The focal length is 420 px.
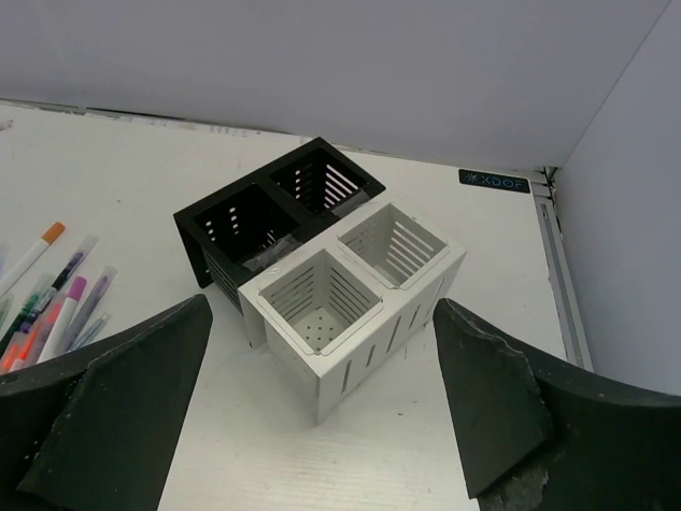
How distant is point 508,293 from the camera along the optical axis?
0.531 meters

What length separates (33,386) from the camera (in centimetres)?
6.9

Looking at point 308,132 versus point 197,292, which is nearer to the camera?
point 197,292

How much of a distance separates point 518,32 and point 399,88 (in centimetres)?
16.9

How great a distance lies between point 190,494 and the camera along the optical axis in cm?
37.4

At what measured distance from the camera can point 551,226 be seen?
2.070ft

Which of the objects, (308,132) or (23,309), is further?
(308,132)

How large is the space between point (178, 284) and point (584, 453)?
0.500m

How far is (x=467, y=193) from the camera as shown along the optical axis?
635 millimetres

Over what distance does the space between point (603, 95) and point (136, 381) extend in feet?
2.275

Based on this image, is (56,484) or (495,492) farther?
(495,492)

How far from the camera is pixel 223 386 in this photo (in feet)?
1.426

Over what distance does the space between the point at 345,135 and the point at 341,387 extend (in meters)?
0.453

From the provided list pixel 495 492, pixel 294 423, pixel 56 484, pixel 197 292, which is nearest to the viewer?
pixel 56 484

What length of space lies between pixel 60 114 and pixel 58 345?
43.2 cm

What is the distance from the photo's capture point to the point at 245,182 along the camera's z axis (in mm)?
432

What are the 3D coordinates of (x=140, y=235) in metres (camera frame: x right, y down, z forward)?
(-0.260, -0.027, 0.545)

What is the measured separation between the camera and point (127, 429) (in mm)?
93

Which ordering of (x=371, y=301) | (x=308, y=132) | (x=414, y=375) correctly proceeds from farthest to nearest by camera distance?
(x=308, y=132), (x=414, y=375), (x=371, y=301)

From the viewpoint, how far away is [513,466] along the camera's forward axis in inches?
3.34

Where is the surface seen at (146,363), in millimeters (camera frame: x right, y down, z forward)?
(-47, 26, 102)

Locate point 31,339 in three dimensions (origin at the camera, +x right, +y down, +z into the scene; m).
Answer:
(-0.332, 0.090, 0.445)

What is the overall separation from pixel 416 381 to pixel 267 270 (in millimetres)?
209
